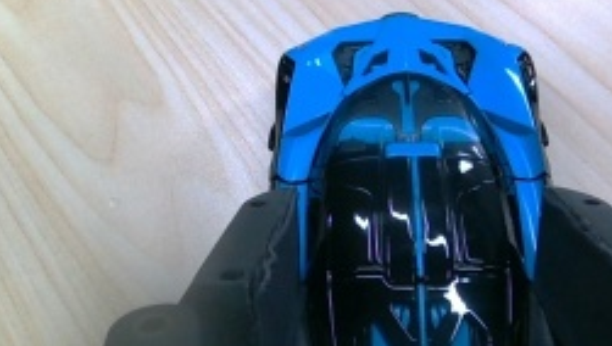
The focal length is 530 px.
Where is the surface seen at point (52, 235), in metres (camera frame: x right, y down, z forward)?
(-0.068, 0.017, 0.152)

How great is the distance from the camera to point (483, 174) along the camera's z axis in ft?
0.302

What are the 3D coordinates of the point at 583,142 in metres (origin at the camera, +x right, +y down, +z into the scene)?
(0.079, -0.009, 0.143)

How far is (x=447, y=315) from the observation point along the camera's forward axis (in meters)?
0.080

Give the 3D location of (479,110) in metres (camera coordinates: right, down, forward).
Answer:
(0.038, -0.014, 0.112)

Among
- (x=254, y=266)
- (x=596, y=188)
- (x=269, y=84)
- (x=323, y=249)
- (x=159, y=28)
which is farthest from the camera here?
(x=159, y=28)

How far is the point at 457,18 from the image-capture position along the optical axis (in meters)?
0.175

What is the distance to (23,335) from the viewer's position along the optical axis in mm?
137

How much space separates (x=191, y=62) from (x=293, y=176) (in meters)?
0.088

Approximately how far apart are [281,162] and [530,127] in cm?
5.2

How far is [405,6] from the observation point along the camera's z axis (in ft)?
0.595

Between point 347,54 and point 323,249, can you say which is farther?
point 347,54

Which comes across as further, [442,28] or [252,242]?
[442,28]

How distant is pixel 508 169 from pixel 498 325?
32 mm

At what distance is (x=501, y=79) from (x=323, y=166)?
4.9cm

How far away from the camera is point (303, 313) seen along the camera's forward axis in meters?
0.091

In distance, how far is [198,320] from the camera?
0.065 meters

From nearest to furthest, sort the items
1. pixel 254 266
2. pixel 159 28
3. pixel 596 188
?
pixel 254 266 < pixel 596 188 < pixel 159 28

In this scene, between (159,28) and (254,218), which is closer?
(254,218)

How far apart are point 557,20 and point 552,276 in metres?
0.119

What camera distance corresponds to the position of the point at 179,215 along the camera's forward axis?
14.9 centimetres

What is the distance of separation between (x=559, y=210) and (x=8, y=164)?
0.154 meters

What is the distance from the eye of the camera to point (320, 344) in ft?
0.276
